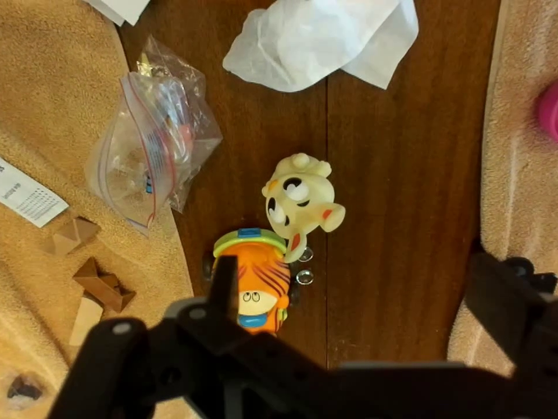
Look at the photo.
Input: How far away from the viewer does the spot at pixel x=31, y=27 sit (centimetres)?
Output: 32.5 cm.
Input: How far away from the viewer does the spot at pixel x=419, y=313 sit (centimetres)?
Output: 52.5 cm.
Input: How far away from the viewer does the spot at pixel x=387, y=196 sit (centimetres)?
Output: 43.3 cm.
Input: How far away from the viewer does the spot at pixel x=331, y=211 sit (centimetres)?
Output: 31.9 cm.
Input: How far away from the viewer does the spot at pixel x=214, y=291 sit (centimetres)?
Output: 12.8 cm.
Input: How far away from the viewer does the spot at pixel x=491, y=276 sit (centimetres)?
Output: 14.2 cm.
